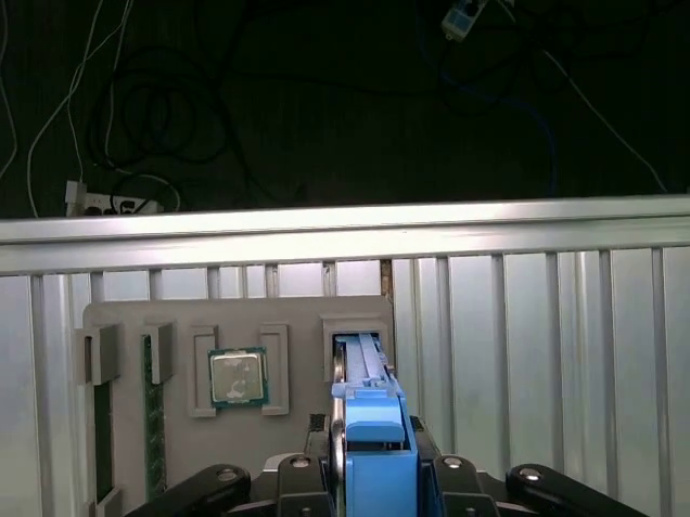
From the viewpoint of this photo, point 420,177 is 113.8 cm away.
From the lens, point 93,237 is about 29.1 cm away.
The real-world distance between point 93,237 and point 420,177 is approximately 94.6 cm.
Taking depth into account, point 643,246 and point 566,102 are 101.9 cm apart.
